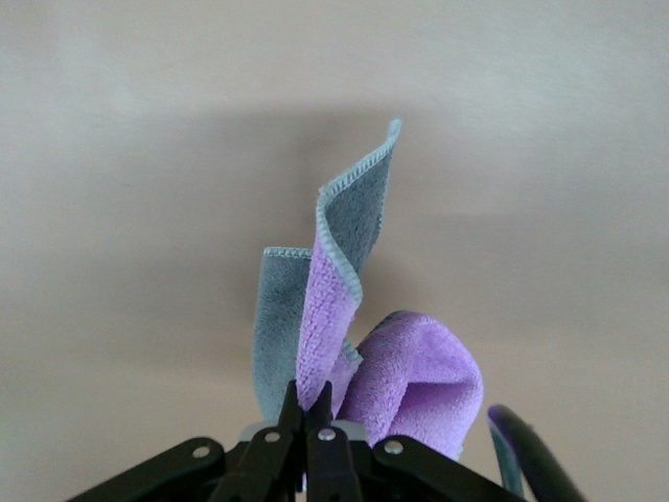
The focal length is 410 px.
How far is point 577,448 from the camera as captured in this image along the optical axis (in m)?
0.382

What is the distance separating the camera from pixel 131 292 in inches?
16.67

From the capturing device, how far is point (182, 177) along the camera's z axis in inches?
14.61

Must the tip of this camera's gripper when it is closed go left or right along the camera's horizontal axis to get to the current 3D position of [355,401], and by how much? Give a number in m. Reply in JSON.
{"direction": "right", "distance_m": 0.019}

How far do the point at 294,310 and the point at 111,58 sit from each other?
12.02 inches

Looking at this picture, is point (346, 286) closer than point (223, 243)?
Yes

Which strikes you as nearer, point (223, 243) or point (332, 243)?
point (332, 243)

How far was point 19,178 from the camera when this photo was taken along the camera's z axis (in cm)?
40.5

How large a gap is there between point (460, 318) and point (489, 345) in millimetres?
37

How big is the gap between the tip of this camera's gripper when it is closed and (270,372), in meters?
0.052

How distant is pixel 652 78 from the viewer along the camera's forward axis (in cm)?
28.0

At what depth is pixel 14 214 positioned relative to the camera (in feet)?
1.379

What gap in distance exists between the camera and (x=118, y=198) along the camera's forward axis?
391 millimetres

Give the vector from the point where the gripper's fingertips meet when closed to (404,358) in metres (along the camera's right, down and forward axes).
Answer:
(0.042, -0.010, 0.026)

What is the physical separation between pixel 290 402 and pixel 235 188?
0.855 ft

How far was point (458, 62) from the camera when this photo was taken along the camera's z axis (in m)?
0.299

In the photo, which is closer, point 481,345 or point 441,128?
point 441,128

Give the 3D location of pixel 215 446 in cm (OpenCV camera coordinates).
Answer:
(-3.4, 5.4, 11.2)

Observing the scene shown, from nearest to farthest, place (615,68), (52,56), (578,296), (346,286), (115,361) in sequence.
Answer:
(346,286) → (615,68) → (578,296) → (52,56) → (115,361)

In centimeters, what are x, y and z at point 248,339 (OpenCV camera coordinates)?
(-9.1, 8.9, 41.3)

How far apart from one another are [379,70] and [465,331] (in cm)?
23.3

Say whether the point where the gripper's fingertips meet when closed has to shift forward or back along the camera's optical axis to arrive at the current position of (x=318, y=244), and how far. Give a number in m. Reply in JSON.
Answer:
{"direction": "back", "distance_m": 0.020}

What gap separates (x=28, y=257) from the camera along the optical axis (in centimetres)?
43.5

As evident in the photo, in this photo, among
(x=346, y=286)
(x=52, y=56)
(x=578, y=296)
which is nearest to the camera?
(x=346, y=286)

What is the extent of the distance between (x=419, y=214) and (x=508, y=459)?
19.7cm

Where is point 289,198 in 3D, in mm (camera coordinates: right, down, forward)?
(-42, -48, 358)

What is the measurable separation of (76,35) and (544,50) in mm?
382
